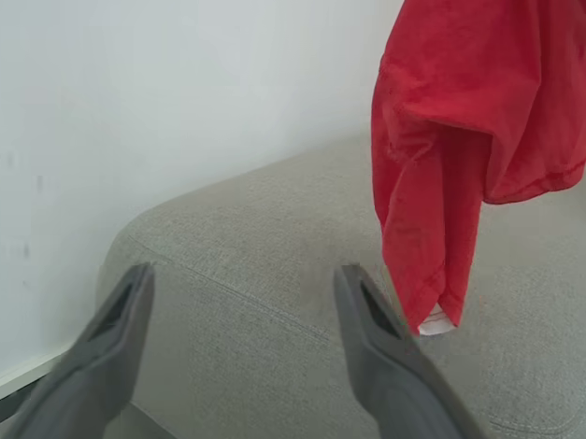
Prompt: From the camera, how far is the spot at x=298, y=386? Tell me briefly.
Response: Somewhere near 406 mm.

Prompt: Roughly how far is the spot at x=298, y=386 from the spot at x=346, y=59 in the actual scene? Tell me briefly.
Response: About 932 mm.

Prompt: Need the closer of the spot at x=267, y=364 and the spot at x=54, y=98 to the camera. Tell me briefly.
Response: The spot at x=267, y=364, by the look of it.

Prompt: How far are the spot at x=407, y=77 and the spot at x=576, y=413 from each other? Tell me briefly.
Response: About 302 mm, straight-line.

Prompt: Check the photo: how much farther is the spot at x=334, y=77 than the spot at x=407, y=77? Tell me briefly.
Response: The spot at x=334, y=77 sits 793 mm further back.

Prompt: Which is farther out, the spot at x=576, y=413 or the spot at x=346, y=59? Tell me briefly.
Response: Looks like the spot at x=346, y=59.

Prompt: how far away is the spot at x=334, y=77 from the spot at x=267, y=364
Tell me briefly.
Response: 866 mm or so.

